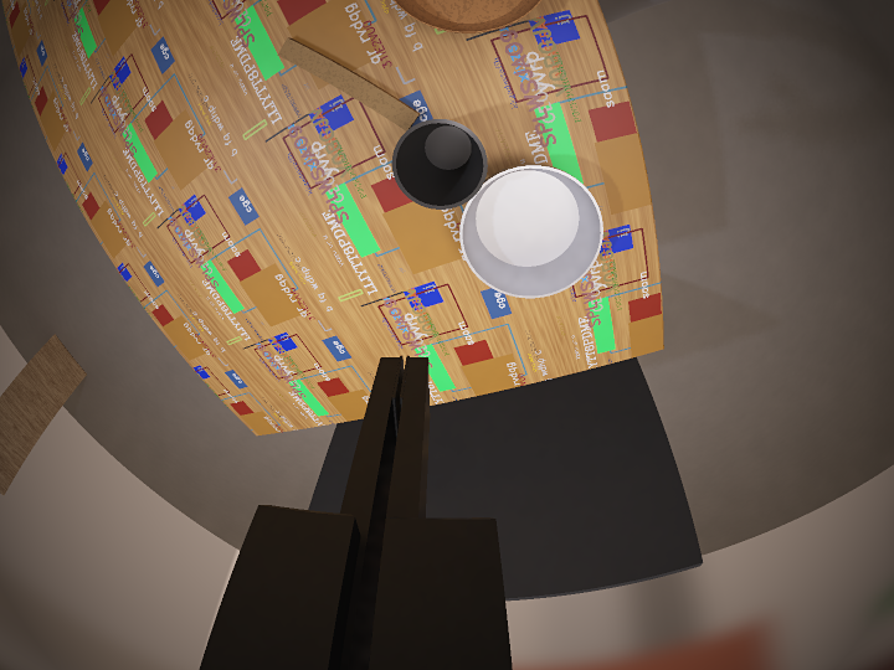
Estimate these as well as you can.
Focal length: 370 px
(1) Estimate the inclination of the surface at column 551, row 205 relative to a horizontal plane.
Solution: Approximately 0 degrees.
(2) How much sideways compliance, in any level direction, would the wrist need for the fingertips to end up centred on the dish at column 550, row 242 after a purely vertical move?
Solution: Approximately 8.2 cm.
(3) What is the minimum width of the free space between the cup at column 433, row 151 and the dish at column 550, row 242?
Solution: Approximately 0.9 cm.
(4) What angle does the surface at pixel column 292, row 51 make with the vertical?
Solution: Approximately 90 degrees.
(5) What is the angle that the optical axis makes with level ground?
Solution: Approximately 51 degrees.
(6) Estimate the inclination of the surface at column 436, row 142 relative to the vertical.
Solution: Approximately 90 degrees.
